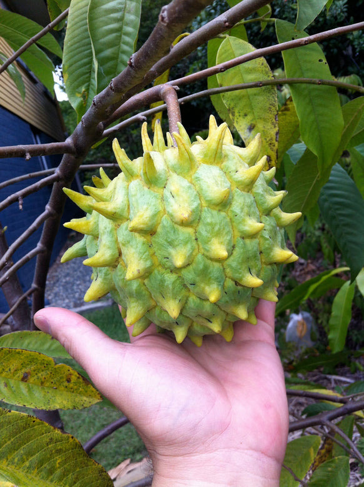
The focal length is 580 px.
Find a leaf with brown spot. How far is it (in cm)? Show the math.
Location: (250, 100)
Edge pixels: (230, 36), (273, 165)
Apparent span = sqrt((273 - 230)^2 + (165 - 36)^2) = 136 px
True span ≈ 9.8 cm
Distance from the camera = focal length * true span / apparent span = 580 * 9.8 / 136 = 41.8 cm
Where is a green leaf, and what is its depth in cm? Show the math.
Location: (313, 96)
Edge pixels: (291, 24), (330, 166)
Apparent span = sqrt((330 - 291)^2 + (166 - 24)^2) = 147 px
True span ≈ 10.2 cm
Distance from the camera = focal length * true span / apparent span = 580 * 10.2 / 147 = 40.2 cm
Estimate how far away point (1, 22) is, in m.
0.463
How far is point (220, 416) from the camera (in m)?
0.352
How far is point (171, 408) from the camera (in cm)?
34.0
